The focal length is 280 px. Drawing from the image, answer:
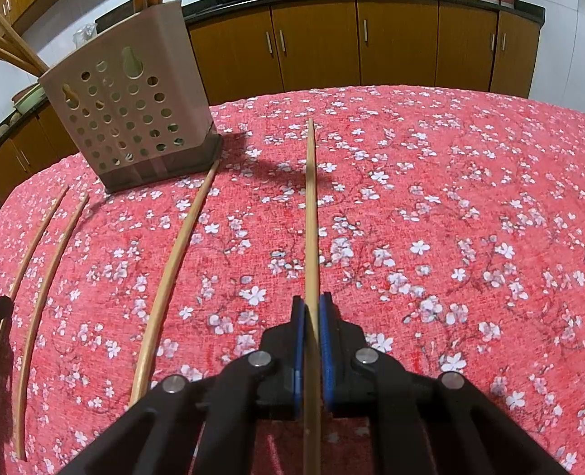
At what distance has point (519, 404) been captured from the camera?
0.248ft

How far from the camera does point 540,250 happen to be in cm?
12.1

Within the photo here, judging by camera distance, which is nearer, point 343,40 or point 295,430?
point 295,430

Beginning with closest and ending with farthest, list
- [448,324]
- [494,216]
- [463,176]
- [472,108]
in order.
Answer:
[448,324], [494,216], [463,176], [472,108]

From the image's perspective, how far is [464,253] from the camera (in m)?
0.13

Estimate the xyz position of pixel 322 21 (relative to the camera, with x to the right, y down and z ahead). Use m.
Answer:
(0.113, -0.954, 0.947)

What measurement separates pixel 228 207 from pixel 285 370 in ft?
0.43

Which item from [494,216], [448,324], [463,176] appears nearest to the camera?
[448,324]

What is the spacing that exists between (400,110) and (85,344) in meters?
0.33

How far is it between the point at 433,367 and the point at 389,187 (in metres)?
0.12

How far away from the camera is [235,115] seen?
285 millimetres

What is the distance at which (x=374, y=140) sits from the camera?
0.22 m

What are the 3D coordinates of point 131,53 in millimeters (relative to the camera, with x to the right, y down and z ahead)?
(-113, -125, 136)

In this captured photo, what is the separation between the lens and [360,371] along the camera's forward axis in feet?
0.24

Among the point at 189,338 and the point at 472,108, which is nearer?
the point at 189,338

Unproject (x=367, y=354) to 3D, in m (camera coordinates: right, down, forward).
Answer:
(0.023, 0.036, 0.079)

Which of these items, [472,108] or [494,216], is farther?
[472,108]

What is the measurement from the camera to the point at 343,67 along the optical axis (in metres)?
1.13

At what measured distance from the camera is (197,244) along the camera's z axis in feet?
0.56

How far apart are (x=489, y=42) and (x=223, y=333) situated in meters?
1.71

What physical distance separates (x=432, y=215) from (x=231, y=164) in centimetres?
15.9

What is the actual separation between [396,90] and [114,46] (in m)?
0.30

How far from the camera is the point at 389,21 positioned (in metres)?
0.93
